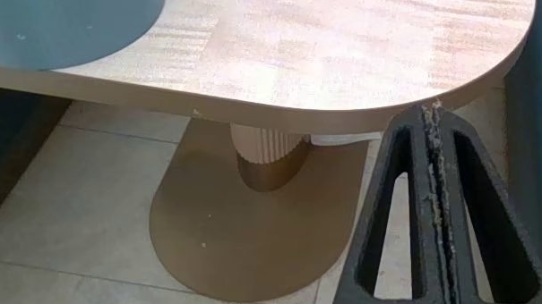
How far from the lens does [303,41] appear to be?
0.352 metres

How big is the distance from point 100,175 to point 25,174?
14.4cm

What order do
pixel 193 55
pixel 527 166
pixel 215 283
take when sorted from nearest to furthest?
1. pixel 193 55
2. pixel 527 166
3. pixel 215 283

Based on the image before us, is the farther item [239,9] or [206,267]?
[206,267]

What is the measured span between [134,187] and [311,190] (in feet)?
1.134

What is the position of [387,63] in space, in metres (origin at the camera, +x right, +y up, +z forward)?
(0.069, 0.053, 0.338)

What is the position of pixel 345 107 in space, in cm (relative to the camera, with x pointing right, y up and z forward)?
(4.1, 2.4, 31.5)

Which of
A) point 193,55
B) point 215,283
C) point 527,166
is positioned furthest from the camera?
point 215,283

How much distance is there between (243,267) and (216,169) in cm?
23.2

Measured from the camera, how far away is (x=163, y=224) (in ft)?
3.706

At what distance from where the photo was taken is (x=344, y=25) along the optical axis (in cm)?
36.2

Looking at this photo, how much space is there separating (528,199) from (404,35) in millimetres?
478

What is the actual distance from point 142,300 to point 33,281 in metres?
0.196

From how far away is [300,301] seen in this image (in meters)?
1.023

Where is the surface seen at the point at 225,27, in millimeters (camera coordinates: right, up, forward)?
(-26, 76, 364)

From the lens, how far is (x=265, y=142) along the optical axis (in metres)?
1.067

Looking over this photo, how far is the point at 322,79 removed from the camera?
0.330 metres

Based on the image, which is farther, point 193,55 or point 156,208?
point 156,208

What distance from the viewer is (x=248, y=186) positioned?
3.842 ft

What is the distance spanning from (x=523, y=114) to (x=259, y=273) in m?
0.531

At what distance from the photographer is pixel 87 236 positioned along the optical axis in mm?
1141

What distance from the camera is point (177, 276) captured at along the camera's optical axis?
106.0 cm
